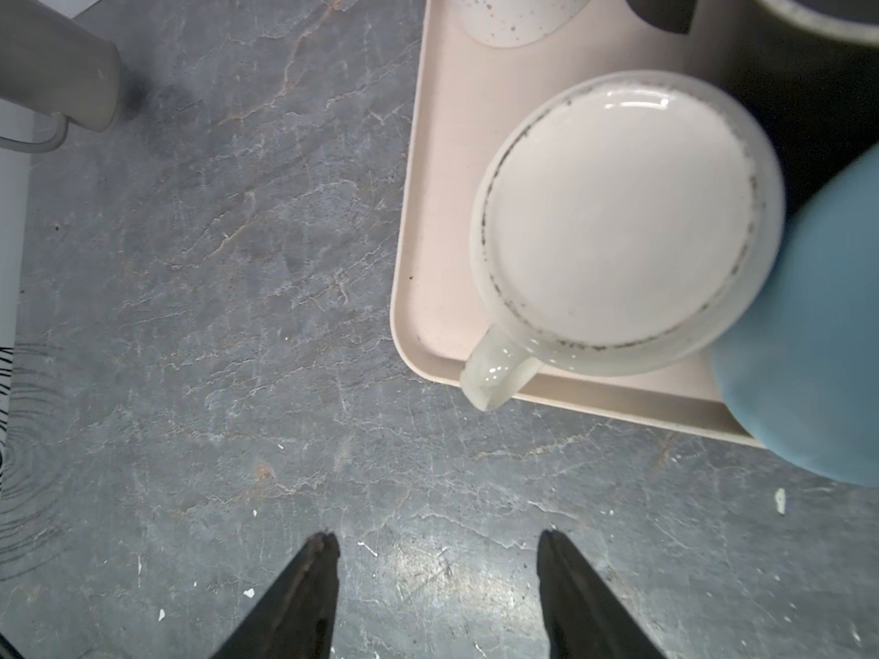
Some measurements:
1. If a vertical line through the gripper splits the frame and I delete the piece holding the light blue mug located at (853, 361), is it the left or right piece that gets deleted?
Right
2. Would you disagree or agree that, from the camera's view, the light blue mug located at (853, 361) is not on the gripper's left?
Agree
